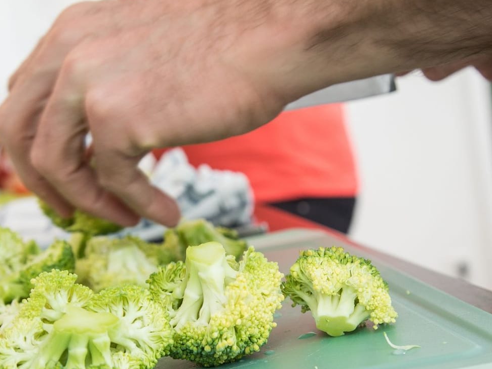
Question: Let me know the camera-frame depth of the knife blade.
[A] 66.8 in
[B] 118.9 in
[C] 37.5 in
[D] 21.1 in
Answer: D

